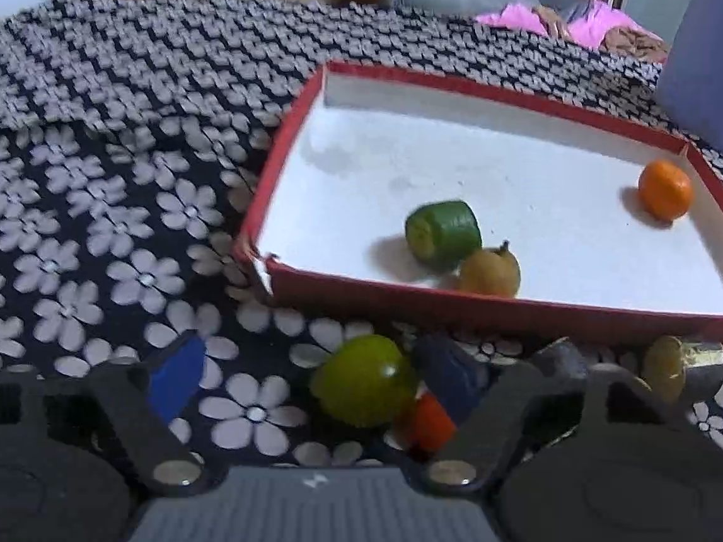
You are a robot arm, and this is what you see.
From the viewpoint of the camera, is the red-rimmed white tray at [369, 145] to the right or left of the small brown pear-like fruit at [488, 270]? Answer: Left.
Compared with the red-rimmed white tray at [369, 145], is the green fruit at [366, 384] closer to the camera or farther from it? Answer: Closer.
Looking at the gripper camera image, is the green fruit at [366, 384] narrower than 1.4cm? Answer: Nope.
